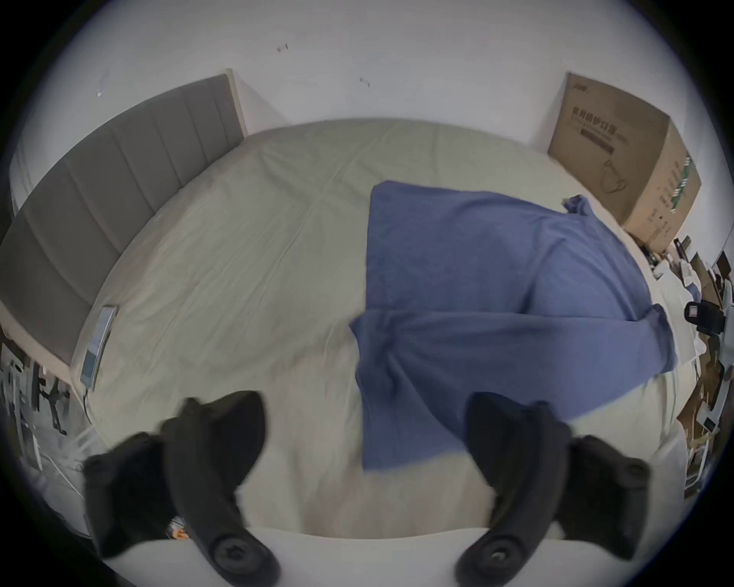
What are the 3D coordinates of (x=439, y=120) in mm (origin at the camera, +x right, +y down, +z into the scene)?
(314, -764, 718)

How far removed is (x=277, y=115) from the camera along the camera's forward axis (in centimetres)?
72.8

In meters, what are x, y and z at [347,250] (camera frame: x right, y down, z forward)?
(-0.024, -0.053, 0.255)

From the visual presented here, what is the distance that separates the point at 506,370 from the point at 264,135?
3.509 ft

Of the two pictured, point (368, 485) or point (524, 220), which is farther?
point (524, 220)

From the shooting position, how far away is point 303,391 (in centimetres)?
16.5

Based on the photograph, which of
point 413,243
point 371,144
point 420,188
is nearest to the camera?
point 413,243

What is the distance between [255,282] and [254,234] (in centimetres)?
9.5

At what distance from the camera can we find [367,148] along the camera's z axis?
0.461 metres

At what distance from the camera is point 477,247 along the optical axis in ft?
0.833

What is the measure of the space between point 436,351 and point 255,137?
1.076 meters

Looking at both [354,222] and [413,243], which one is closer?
[413,243]

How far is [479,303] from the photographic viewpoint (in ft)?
0.679

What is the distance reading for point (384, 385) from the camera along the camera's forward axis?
16.7cm

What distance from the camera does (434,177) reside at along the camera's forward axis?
36.6cm

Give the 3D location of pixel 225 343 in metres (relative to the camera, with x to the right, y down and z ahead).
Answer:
(-0.145, 0.050, 0.188)

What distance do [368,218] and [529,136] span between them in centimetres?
109.5

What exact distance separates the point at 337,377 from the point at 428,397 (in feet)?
0.252

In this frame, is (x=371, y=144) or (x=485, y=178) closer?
(x=485, y=178)

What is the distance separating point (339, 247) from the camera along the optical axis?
0.848 feet

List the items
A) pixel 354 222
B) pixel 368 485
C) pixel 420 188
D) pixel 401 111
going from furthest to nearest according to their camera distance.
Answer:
pixel 401 111
pixel 420 188
pixel 354 222
pixel 368 485

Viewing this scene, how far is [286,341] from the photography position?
19.1 centimetres

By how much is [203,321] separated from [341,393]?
0.180 m
